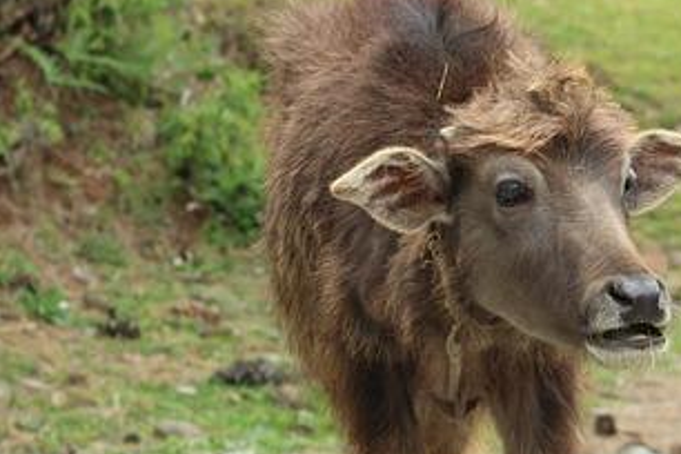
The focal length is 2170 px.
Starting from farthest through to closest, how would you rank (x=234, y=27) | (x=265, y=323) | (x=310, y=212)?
(x=234, y=27), (x=265, y=323), (x=310, y=212)

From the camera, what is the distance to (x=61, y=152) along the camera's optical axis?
17.6m

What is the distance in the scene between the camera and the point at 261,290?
17.1 metres

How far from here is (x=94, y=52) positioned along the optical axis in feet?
58.7

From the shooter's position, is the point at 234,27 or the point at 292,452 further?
the point at 234,27

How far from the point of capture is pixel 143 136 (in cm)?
1812

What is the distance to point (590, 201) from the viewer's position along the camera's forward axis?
7.33 meters

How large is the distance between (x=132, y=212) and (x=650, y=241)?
5.34 meters

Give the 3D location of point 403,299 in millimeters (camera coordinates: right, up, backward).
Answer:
(223, -254, -7630)

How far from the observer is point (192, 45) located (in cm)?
1909

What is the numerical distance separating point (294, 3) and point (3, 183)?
7.10m

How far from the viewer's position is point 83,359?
14.9 m

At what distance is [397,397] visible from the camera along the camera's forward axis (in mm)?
7824

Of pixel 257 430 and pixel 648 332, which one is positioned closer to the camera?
pixel 648 332

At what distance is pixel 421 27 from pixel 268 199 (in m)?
1.32

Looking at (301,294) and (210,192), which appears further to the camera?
(210,192)

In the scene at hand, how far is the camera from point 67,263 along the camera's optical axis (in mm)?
16532

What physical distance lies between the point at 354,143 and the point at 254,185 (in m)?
9.54

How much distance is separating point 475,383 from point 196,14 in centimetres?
1237

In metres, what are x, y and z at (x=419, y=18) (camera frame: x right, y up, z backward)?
(0.31, 0.81, -8.45)

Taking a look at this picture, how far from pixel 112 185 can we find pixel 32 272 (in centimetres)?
184

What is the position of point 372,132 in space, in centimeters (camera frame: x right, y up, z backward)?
(12, 35, -808)

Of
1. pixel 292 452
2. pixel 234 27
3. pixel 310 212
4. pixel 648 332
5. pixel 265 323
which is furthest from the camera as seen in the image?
pixel 234 27
